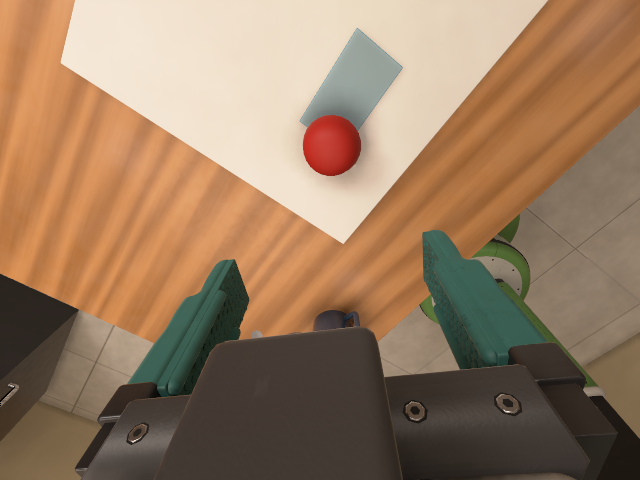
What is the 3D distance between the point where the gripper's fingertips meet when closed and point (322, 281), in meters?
0.437

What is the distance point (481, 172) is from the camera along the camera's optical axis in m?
0.481

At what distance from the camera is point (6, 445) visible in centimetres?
201.9

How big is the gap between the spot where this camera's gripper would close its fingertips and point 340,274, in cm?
42.8

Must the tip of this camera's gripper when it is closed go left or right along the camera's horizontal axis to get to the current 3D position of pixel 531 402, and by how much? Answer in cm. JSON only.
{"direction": "right", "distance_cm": 3.6}

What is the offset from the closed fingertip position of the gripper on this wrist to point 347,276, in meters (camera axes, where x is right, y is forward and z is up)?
(0.048, 0.425, -0.056)

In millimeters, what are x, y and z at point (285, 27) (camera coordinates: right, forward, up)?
(-46, 396, 281)

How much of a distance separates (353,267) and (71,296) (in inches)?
23.23

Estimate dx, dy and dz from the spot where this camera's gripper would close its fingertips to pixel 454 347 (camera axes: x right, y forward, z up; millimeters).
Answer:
(45, -46, -25)

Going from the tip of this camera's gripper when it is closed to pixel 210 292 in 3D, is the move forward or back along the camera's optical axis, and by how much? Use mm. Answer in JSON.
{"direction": "back", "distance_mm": 26}

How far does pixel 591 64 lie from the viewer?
409mm

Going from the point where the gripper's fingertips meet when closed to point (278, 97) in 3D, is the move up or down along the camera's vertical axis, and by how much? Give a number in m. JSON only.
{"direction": "up", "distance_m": 0.222}

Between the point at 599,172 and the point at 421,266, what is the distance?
1380mm

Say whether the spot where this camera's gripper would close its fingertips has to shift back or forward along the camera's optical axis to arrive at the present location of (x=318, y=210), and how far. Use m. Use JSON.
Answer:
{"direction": "forward", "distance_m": 0.358}

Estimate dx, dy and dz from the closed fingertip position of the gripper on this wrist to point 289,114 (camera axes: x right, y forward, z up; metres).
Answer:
(-0.050, 0.288, 0.201)

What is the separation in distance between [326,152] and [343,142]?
2.6 centimetres

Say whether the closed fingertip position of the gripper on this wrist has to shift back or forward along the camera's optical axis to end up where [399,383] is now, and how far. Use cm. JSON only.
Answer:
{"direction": "back", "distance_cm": 9.1}

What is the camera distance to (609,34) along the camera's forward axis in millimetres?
393

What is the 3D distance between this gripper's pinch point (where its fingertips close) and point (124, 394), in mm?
98

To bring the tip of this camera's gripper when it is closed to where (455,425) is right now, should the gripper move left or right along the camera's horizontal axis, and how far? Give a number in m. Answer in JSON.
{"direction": "right", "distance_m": 0.021}
